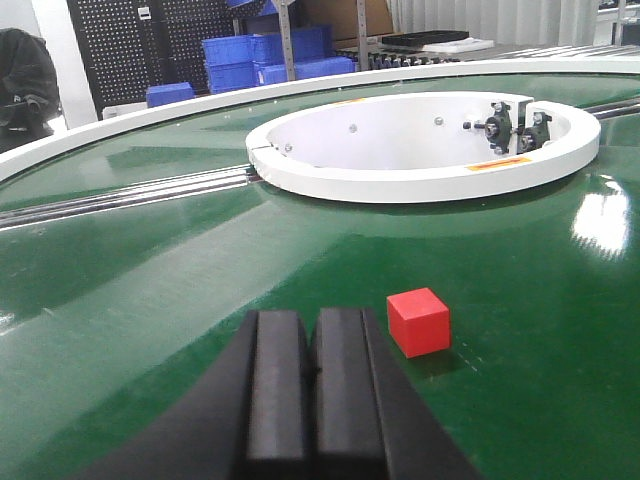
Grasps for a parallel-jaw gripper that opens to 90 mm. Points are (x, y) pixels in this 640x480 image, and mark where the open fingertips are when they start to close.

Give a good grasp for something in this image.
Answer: [[382, 340], [451, 323]]

